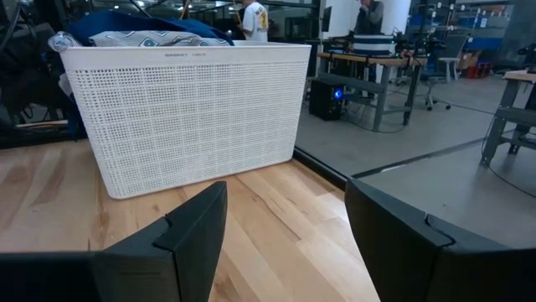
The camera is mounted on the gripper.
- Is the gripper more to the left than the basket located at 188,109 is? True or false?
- false
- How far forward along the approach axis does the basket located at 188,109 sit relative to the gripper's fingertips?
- 29.5 cm
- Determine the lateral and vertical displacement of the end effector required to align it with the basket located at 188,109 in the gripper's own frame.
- left: 12.5 cm; down: 2.7 cm
